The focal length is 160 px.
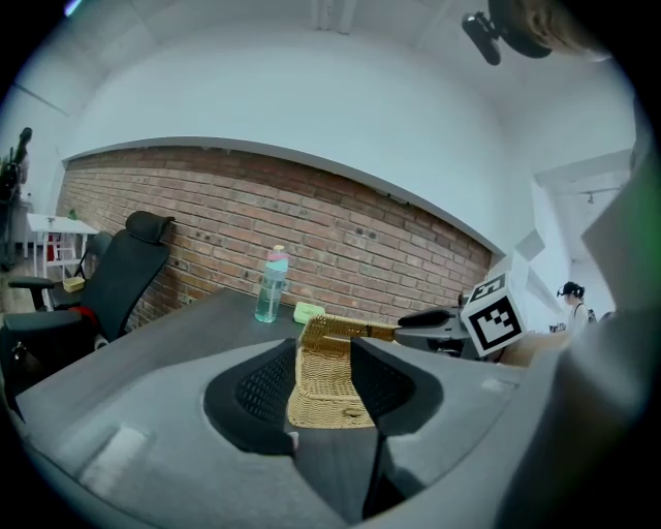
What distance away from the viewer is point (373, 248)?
2.555ft

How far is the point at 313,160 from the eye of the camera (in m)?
0.61

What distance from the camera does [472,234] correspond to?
2.501 ft

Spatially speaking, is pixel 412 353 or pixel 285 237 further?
pixel 285 237

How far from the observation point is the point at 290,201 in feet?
2.34

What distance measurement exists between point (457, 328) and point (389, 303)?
67.6 centimetres

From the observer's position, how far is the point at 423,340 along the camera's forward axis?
19.2 cm

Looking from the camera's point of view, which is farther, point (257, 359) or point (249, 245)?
point (249, 245)

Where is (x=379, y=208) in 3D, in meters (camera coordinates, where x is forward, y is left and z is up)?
(0.767, -0.266, 0.286)

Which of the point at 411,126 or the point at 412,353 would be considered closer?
the point at 412,353

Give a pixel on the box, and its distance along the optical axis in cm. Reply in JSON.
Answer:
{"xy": [331, 333], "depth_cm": 27.2}

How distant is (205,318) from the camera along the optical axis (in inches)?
15.56

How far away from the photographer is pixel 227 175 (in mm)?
659

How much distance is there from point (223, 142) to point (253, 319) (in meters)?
0.81

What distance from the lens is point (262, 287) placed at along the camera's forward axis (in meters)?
0.51

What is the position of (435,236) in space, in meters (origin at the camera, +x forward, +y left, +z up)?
(0.822, -0.640, 0.161)

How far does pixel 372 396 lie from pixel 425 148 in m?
1.00

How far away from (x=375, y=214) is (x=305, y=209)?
358 millimetres
